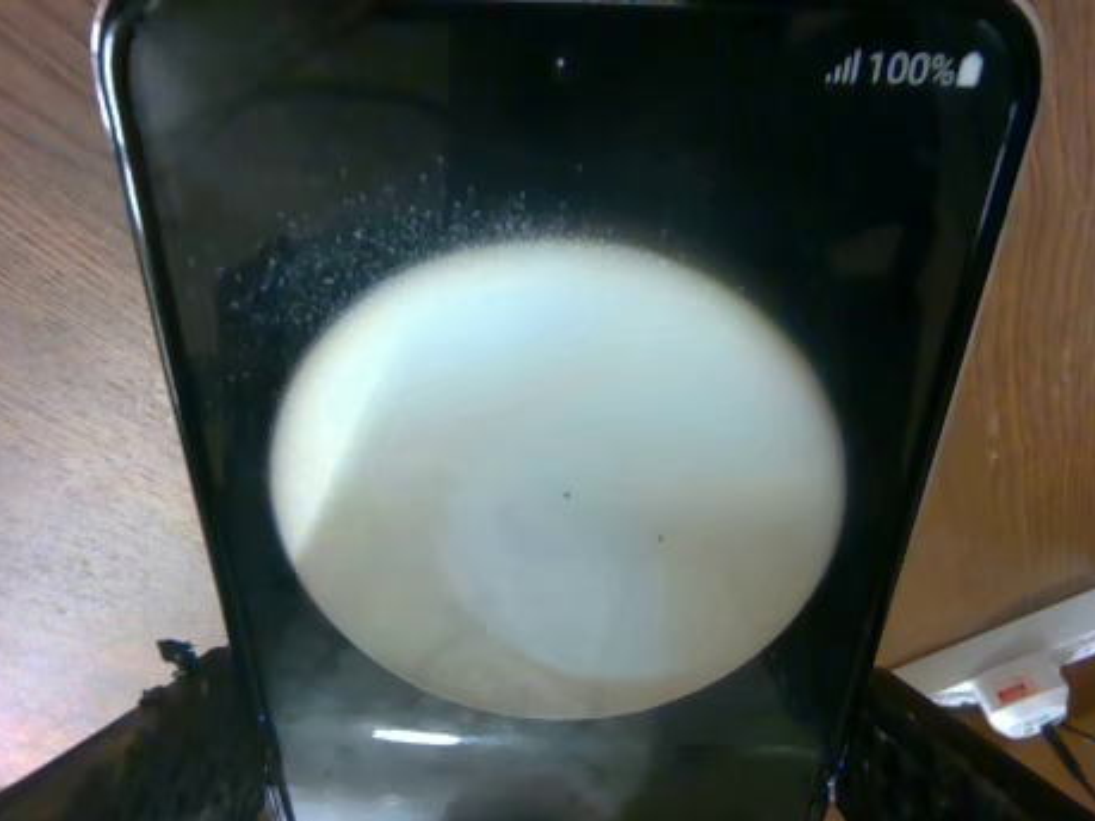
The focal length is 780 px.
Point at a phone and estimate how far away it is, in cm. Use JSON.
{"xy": [368, 144], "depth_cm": 5.9}
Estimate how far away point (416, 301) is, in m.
0.065
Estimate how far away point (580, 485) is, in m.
0.073
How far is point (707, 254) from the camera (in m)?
0.064
